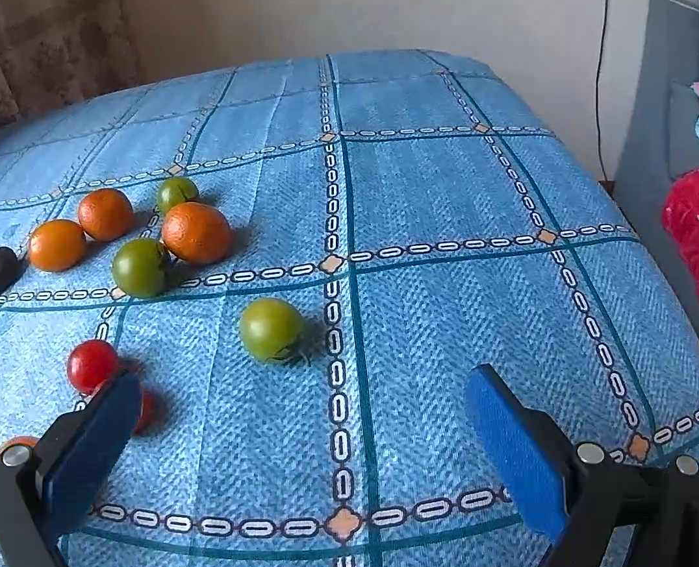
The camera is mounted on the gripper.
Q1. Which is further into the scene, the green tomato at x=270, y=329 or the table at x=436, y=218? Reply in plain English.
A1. Comparing the green tomato at x=270, y=329 with the table at x=436, y=218, the object at greater depth is the table.

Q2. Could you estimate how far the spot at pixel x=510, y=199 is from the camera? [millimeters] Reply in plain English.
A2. The spot at pixel x=510, y=199 is at a depth of 236 millimeters.

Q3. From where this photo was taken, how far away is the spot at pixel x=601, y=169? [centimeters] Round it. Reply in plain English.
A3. In camera coordinates, the spot at pixel x=601, y=169 has a depth of 130 centimeters.

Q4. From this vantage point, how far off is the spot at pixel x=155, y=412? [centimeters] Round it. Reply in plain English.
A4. The spot at pixel x=155, y=412 sits 16 centimeters from the camera.

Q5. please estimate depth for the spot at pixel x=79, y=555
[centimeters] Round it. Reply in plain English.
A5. In camera coordinates, the spot at pixel x=79, y=555 has a depth of 11 centimeters.

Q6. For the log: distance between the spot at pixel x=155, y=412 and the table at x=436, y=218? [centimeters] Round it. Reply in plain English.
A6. Measured in 3D, the distance from the spot at pixel x=155, y=412 to the table at x=436, y=218 is 18 centimeters.

